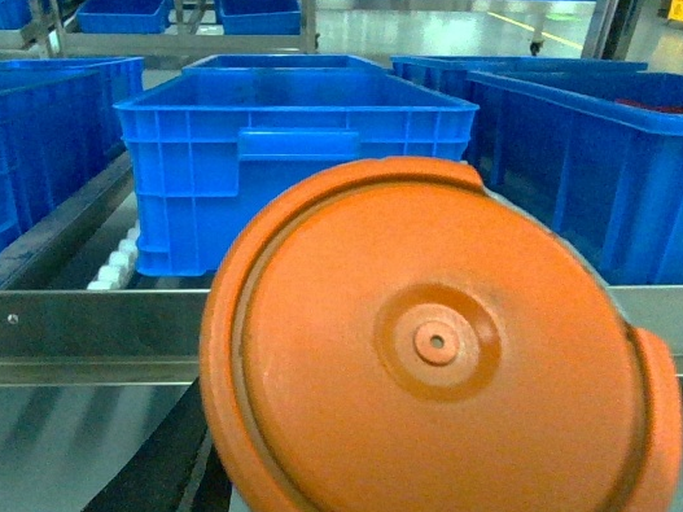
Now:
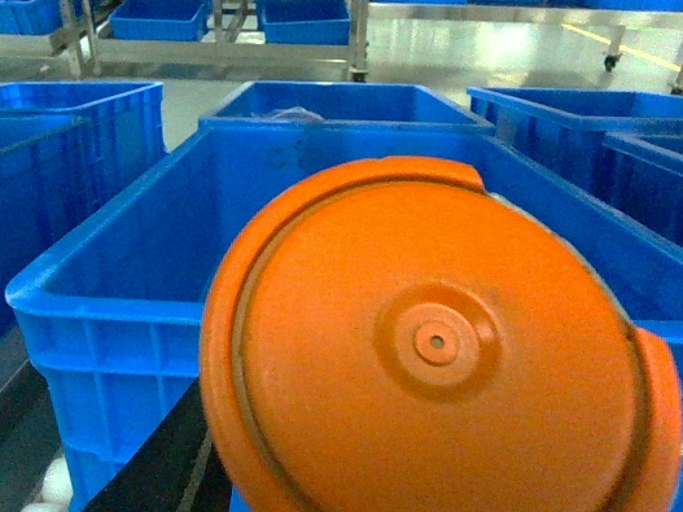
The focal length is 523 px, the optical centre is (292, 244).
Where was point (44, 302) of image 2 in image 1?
[133, 107]
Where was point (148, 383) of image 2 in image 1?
[183, 148]
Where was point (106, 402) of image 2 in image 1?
[162, 161]
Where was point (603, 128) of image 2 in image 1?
[469, 69]
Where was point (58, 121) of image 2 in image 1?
[75, 73]
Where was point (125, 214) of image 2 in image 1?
[153, 96]
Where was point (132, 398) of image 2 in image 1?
[175, 158]
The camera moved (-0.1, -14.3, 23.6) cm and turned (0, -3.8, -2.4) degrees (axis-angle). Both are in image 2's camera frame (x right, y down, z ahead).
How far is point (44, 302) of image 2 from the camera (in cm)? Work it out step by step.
In image 1: (133, 107)
Lens distortion: small
Without the rotation = (133, 107) rotated by (0, 3.8, 2.4) degrees = (176, 104)
Parallax in y = 104 - 302 = -198 px
Pixels from centre = 104 - 244 = -140 px
Depth = (focal length * move down - pixels from centre * move ahead) / parallax = (523 * (-14.3) - (-140) * 23.6) / (-198) = (-7478.9 - (-3304)) / (-198) = -4174.9 / (-198) = 21.1 cm
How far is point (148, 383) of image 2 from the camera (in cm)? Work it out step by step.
In image 1: (183, 148)
Lens distortion: small
Without the rotation = (183, 148) rotated by (0, 3.8, 2.4) degrees = (223, 145)
Parallax in y = 145 - 383 = -238 px
Pixels from centre = 145 - 244 = -99 px
Depth = (focal length * move down - pixels from centre * move ahead) / parallax = (523 * (-14.3) - (-99) * 23.6) / (-238) = (-7478.9 - (-2336.4)) / (-238) = -5142.5 / (-238) = 21.6 cm
